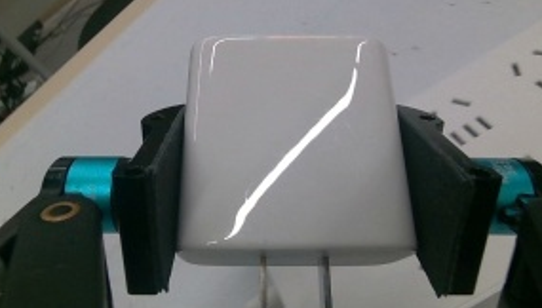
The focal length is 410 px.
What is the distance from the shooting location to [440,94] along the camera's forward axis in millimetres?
192

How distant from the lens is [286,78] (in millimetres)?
86

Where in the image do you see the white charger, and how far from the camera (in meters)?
(290, 154), 0.081 meters

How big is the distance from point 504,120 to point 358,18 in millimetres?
145

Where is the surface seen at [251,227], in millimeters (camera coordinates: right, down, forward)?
(-4, 14, 79)

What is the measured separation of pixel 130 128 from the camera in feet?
1.01

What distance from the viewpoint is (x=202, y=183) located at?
3.15 inches

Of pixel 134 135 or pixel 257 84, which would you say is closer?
pixel 257 84

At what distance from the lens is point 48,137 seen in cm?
34.0

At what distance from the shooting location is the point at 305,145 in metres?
0.08

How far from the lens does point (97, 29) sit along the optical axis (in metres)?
0.93

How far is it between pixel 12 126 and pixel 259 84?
376 mm

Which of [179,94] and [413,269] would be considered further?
[179,94]

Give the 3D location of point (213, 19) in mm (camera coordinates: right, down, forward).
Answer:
(-50, -117, 353)

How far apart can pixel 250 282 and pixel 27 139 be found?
0.26 meters

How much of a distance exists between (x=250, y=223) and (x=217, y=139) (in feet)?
0.06

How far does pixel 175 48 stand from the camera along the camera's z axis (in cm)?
34.9
